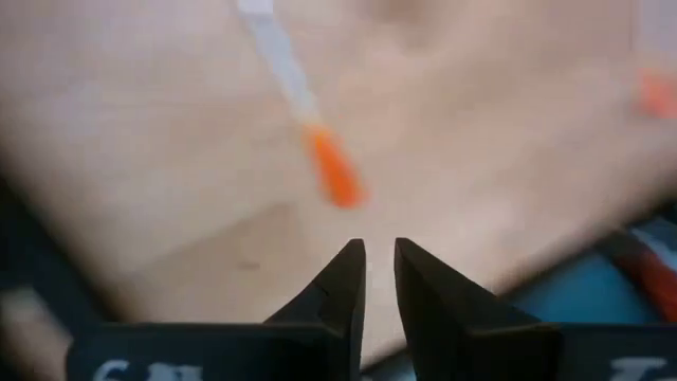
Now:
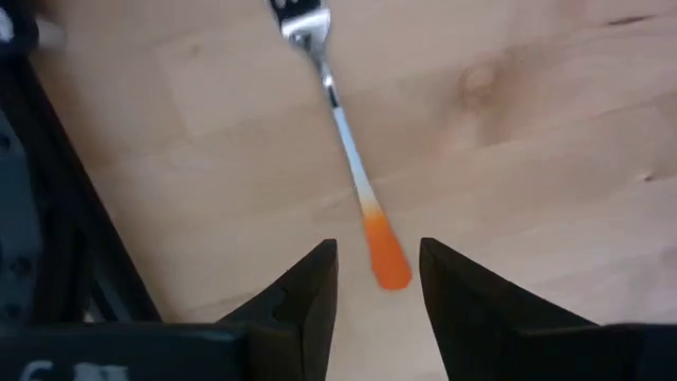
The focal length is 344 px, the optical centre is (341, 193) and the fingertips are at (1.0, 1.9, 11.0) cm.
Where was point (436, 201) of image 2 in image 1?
[369, 113]
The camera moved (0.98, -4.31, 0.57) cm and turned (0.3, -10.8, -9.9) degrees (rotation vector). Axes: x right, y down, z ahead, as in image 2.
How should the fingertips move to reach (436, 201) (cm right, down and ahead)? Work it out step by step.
Match in image 1: (369, 113)
Lens distortion: small
Without the rotation = (369, 113) rotated by (-0.3, 10.8, 9.9) degrees = (450, 124)
Parallax in y = 124 − 201 = -77 px
Pixels from centre = 124 − 193 = -69 px
Depth = (focal length × move down − pixels from centre × move ahead) ÷ parallax = (344 × (-4.31) − (-69) × 0.57) ÷ (-77) = (-1482.64 − (-39.33)) ÷ (-77) = -1443.31 ÷ (-77) = 18.7 cm
Right of the camera = (x − centre x) × depth ÷ focal length = (436 − 341) × 18.7 ÷ 344 = 5.2 cm
Down from the camera = (y − centre y) × depth ÷ focal length = (201 − 193) × 18.7 ÷ 344 = 0.4 cm
Offset = (right, down, depth) − fingertips = (5.2, 0.4, 18.7) − (1.0, 1.9, 11.0) = (4.2, -1.5, 7.7) cm
If I closed now, would that point be between the fingertips? no
